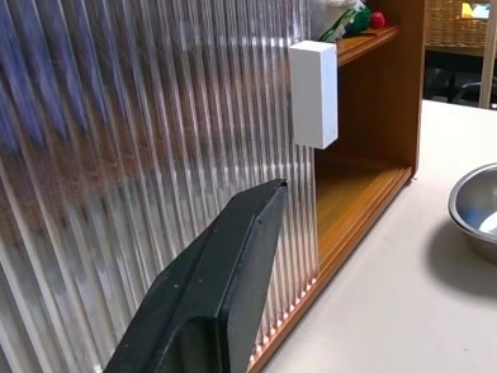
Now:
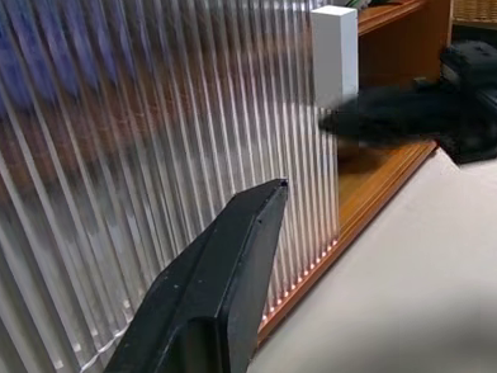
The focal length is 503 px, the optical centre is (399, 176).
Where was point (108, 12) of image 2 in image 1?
[83, 57]
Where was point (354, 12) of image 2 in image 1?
[333, 47]
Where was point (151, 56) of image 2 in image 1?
[128, 101]
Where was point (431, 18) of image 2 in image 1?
[404, 48]
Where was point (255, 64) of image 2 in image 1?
[233, 103]
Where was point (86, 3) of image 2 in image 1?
[60, 49]
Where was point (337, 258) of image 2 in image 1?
[318, 295]
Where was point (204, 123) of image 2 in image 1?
[183, 167]
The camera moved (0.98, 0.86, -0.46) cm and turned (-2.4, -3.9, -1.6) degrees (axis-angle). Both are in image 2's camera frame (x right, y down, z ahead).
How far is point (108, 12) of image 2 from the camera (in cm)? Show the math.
In image 1: (83, 57)
Lens distortion: too large to triangulate
Depth ≈ 17.0 cm
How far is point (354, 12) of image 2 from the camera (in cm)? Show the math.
In image 1: (333, 47)
Lens distortion: small
Without the rotation = (333, 47) rotated by (2.4, 3.9, 1.6) degrees = (371, 24)
Parallax in x = 371 − 354 = 17 px
Pixels from centre = 371 − 399 = -28 px
Depth = (focal length × move right − pixels from centre × move ahead) / parallax = (503 × 0.98 − (-28) × (-0.46)) / 17 = (492.94 − 12.88) / 17 = 480.06 / 17 = 28.2 cm
